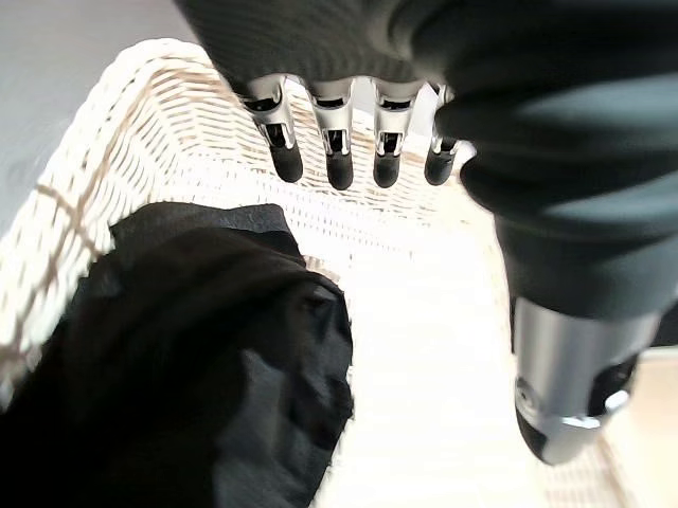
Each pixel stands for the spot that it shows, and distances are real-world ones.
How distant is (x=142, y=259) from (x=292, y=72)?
5.74 inches

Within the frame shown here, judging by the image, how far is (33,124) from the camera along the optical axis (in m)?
0.26

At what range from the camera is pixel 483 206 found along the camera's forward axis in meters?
0.07

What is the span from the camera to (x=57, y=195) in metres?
0.18

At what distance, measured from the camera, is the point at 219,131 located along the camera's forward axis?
0.26 meters

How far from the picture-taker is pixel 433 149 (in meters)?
0.16

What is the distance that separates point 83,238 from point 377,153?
0.18m

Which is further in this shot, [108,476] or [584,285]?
[108,476]

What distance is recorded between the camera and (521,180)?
0.06 meters

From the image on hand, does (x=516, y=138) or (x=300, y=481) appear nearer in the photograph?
(x=516, y=138)

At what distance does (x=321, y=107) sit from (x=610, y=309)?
119 mm

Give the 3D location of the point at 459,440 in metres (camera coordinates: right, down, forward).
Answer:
(0.083, 0.124, 0.246)

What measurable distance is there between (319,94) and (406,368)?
0.665ft

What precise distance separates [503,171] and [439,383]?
229 millimetres

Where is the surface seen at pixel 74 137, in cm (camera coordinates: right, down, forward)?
(-15.2, -7.6, 18.6)

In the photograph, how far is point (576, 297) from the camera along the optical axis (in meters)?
0.07

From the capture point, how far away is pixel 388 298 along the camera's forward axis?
27.4 centimetres

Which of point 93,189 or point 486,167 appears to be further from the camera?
point 93,189

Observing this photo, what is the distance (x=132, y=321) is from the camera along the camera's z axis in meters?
0.17

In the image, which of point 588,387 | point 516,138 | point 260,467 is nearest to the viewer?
point 516,138

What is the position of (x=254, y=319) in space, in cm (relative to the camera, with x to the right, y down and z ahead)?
(-4.4, 2.2, 16.1)

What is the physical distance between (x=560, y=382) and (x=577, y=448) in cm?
3.3

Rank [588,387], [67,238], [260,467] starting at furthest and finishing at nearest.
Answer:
[67,238] → [260,467] → [588,387]
